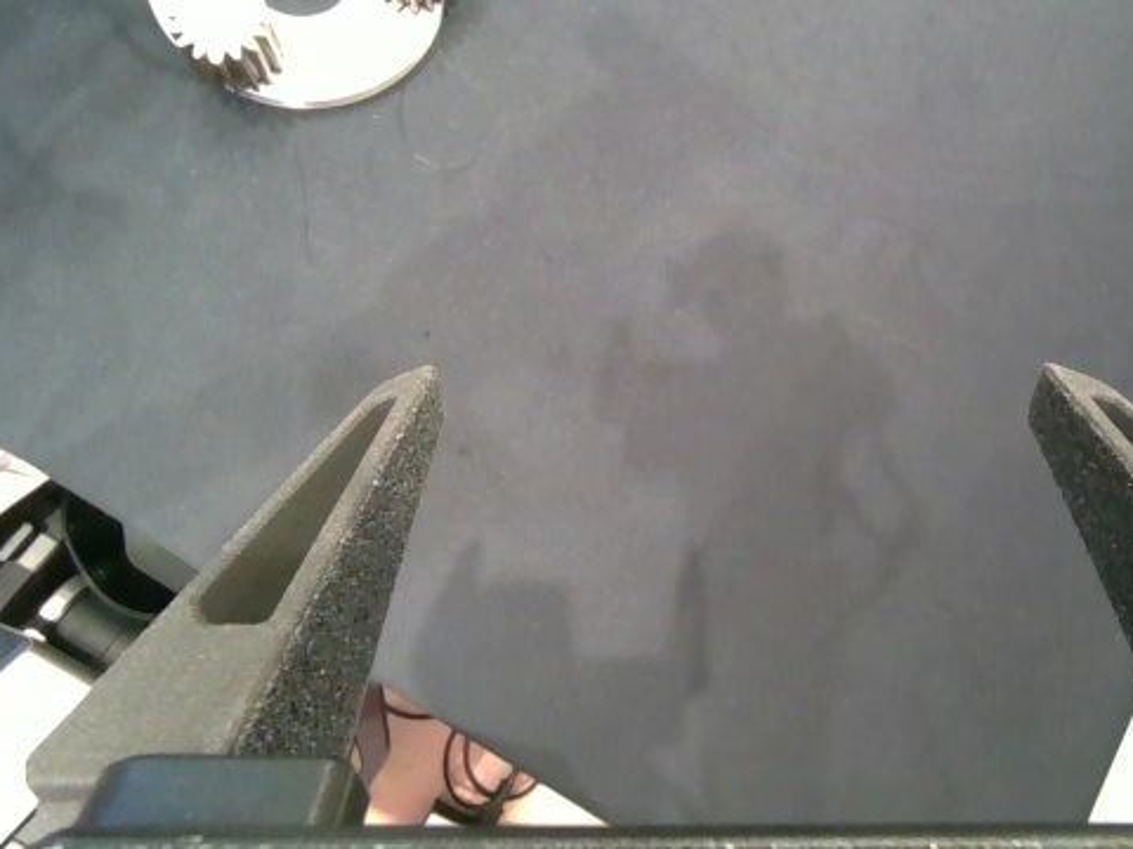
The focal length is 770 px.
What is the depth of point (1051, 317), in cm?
42.7
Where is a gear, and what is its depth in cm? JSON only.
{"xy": [223, 36], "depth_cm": 35.7}
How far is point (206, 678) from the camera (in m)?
0.07
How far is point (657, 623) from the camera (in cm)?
36.5
